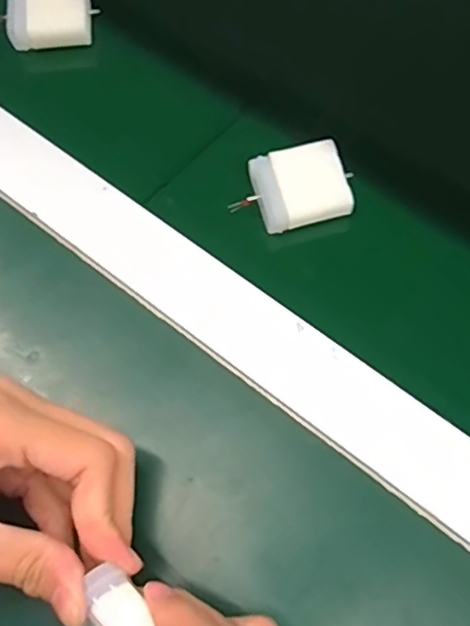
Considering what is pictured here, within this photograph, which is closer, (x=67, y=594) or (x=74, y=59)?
(x=67, y=594)

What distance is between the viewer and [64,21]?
14.57 inches

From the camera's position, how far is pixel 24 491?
26.7 cm

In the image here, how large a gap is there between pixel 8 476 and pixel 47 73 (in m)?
0.26

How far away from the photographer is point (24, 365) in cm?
30.4

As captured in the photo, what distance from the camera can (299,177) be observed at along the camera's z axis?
0.32 metres

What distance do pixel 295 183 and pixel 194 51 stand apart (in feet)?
3.11

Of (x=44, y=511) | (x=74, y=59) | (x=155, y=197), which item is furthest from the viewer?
(x=74, y=59)

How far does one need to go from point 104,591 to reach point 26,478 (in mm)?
69

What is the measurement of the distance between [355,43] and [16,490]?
3.157ft

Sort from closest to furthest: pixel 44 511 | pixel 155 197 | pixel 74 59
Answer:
pixel 44 511 < pixel 155 197 < pixel 74 59

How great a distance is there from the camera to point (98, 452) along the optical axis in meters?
0.23

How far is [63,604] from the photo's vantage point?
0.21 metres

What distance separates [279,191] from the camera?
1.048ft

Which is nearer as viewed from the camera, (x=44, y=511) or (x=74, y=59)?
(x=44, y=511)

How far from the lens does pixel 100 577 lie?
0.726 ft

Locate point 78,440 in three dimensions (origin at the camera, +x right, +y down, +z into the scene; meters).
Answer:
(-0.057, 0.047, 0.228)

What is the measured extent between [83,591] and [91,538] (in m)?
0.02

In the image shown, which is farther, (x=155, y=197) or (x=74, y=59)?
(x=74, y=59)

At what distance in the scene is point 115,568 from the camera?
0.736ft

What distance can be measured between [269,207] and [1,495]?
18.7 cm

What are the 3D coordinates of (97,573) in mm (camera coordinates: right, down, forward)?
(-49, 93, 222)

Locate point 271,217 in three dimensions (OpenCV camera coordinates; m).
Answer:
(0.020, -0.051, 0.321)
